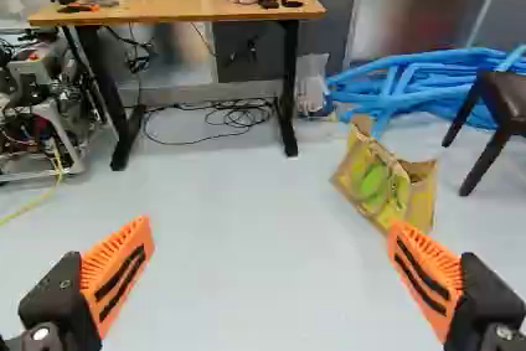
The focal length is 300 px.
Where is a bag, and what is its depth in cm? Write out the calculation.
Pixel: (391, 189)
Edges: (345, 157), (433, 211)
Apparent span = sqrt((433 - 345)^2 + (211 - 157)^2) = 103 px
Actual span ≈ 41.9 cm
Distance from the camera = focal length * actual span / apparent span = 300 * 41.9 / 103 = 122.0 cm
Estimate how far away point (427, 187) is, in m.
1.006
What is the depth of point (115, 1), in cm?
110.7
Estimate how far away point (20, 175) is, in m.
1.281
